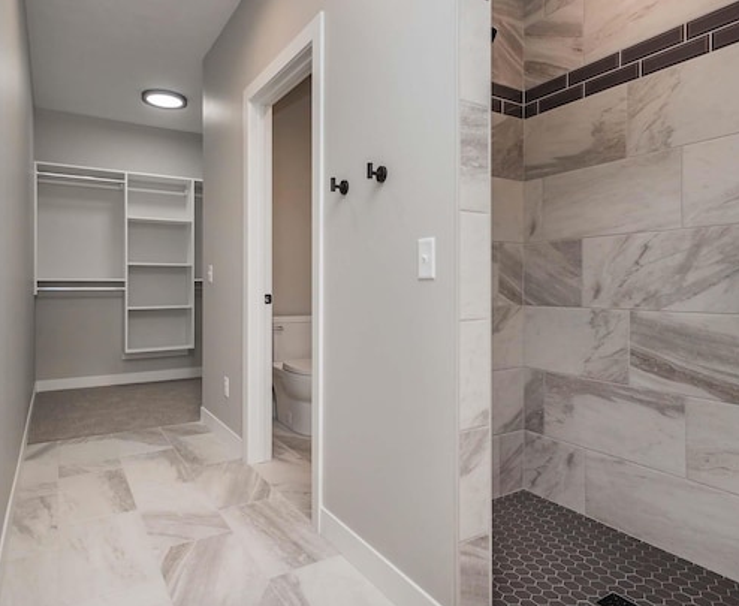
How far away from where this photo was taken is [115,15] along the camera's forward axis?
3.29 m

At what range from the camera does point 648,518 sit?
1863 millimetres

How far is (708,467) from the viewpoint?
1693mm

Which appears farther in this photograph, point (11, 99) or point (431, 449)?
point (11, 99)

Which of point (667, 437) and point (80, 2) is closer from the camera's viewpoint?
point (667, 437)

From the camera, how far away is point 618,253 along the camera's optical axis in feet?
6.65

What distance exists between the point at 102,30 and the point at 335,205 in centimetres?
250

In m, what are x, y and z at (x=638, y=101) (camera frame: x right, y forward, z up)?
(1.03, 1.97, 0.77)

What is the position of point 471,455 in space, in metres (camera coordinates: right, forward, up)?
(0.28, 1.40, -0.42)

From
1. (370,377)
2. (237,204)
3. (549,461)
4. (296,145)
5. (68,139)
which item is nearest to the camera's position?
(370,377)

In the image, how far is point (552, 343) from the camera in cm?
230

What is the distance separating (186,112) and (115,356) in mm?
2485

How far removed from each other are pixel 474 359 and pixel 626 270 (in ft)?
3.17

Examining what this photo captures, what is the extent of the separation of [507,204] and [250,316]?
4.85ft

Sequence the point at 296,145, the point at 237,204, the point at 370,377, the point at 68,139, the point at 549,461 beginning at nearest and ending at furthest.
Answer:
the point at 370,377
the point at 549,461
the point at 237,204
the point at 296,145
the point at 68,139

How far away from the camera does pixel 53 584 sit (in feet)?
5.72

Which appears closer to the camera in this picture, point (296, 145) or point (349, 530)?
point (349, 530)

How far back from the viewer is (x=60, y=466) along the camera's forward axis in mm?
2904

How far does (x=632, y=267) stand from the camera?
197 cm

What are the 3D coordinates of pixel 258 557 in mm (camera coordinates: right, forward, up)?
(-402, 1889, -925)

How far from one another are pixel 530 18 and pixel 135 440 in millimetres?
3266

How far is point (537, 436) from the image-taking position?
2.35 metres

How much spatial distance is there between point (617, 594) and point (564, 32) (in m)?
2.21
